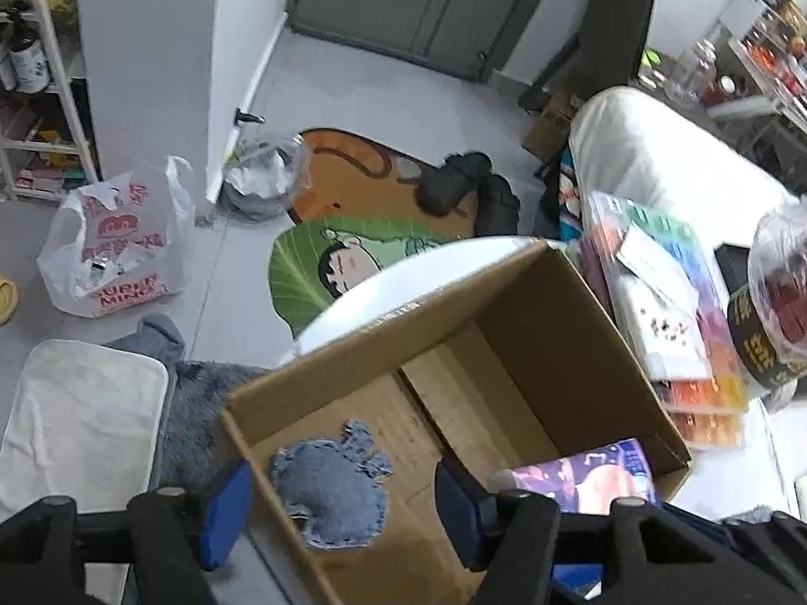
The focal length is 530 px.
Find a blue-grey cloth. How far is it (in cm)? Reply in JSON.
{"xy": [325, 484], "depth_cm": 26.1}
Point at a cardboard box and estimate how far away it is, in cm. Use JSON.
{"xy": [510, 367], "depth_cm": 33.9}
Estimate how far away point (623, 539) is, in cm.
7.8
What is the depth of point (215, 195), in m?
1.131
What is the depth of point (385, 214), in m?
1.305
